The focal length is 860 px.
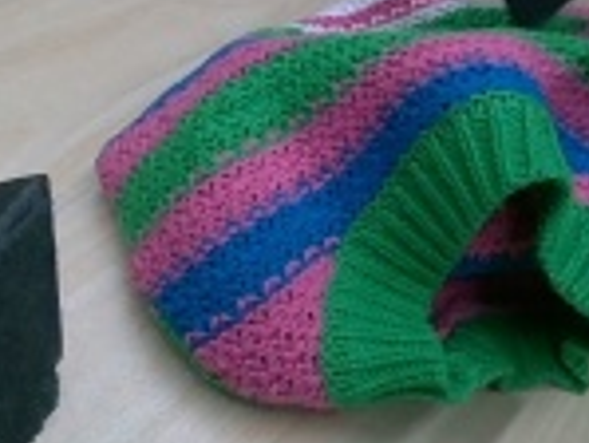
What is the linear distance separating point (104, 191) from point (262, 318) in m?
0.060

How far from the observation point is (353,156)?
18.0 centimetres

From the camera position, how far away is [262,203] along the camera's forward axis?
0.595ft

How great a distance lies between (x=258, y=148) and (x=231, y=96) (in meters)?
0.015

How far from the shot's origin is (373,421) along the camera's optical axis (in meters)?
0.186

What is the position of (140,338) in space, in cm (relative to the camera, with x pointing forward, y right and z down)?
(19.1, -3.4, 2.5)

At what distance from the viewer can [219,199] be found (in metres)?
0.183

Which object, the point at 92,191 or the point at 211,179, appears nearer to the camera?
the point at 211,179

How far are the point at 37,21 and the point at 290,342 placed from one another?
14.4cm

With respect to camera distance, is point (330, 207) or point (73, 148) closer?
point (330, 207)

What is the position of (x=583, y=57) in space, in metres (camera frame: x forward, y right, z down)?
(0.192, 0.065, -0.037)

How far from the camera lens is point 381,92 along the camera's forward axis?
0.177 metres

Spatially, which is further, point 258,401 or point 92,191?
point 92,191

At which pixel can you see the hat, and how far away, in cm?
(409,207), 17.2 cm

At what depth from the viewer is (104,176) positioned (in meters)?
0.208

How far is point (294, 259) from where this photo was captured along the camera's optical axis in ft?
0.580

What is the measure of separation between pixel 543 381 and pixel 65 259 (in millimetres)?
111

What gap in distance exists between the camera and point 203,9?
0.277m
